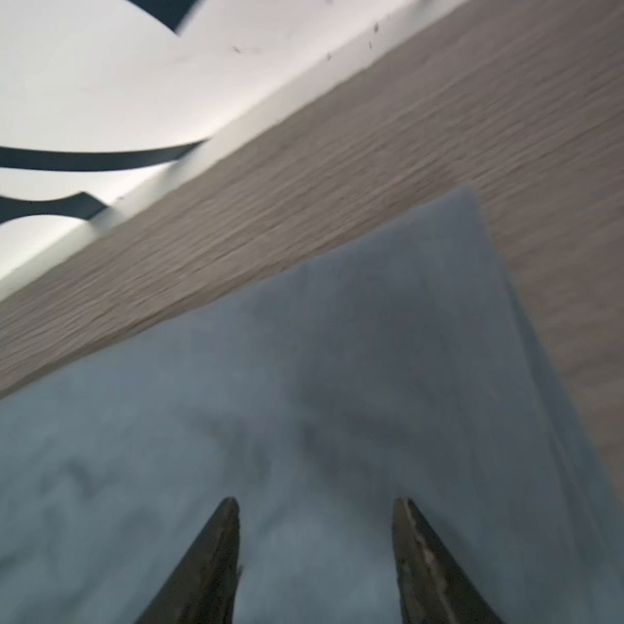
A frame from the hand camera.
Question: Where do I need to move, side to side and up and down, to be pointing at the fabric at [363, 382]? (Unit: cm) A rough figure will do. Positive means right and down.
Answer: [2, -1]

Question: In the approach direction, what's the distance between the fingertips and the fabric at [363, 382]? (Unit: cm) A rough figure will do.
Answer: 4

